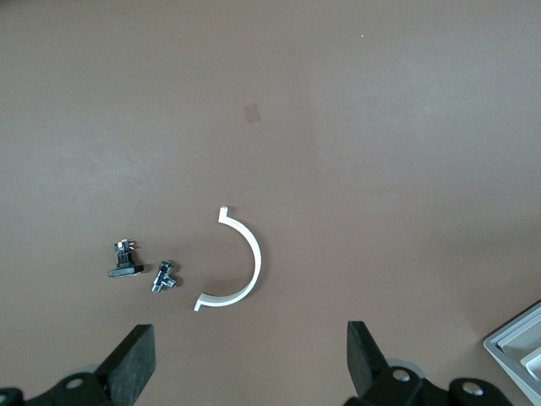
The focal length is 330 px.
distance from camera to point (x=122, y=201)?

I'd estimate 23.2 inches.

how far is it point (x=110, y=77) to point (x=196, y=137)

Somewhere around 7.2 inches.

What's the camera depth reading for point (x=201, y=123)?

Looks like 22.0 inches.

How far back from the lens is point (x=347, y=13)?

20.4 inches.

If you measured from the camera, would point (x=477, y=267) or point (x=50, y=366) be closer?

It looks like point (x=477, y=267) is nearer.

What's the z-distance of point (x=110, y=77) from the camera?

Point (x=110, y=77) sits about 22.1 inches away.

